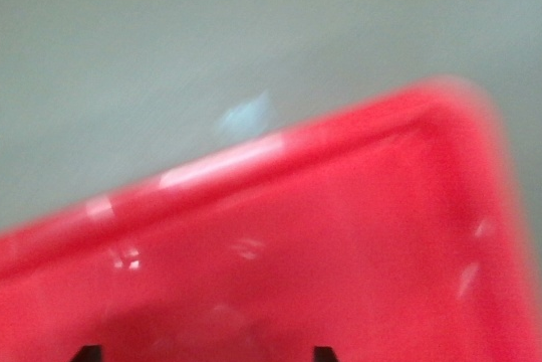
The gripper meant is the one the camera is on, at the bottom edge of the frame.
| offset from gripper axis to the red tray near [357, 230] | 8.1 centimetres right; 4.6 centimetres up |
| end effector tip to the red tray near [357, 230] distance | 11.1 centimetres |
